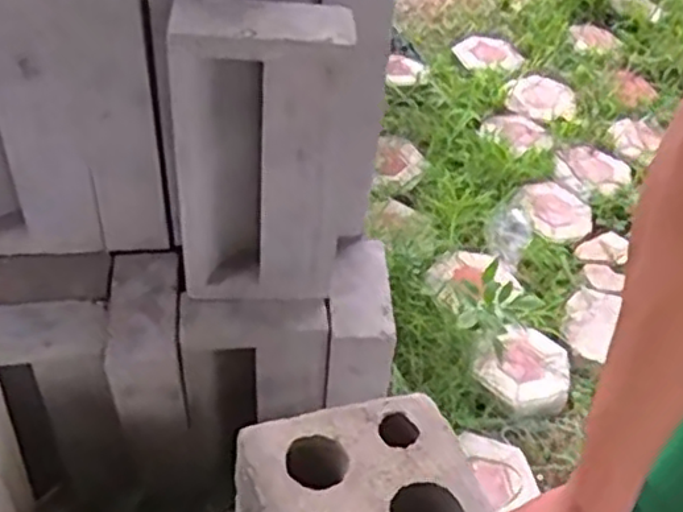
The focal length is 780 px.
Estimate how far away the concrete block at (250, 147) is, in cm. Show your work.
Endpoints: (261, 0), (261, 299)
Real size ≈ 37.8 cm
Apparent size = 299 - 0 = 299 px
Depth = focal length * real size / apparent size = 780 * 37.8 / 299 = 98.6 cm
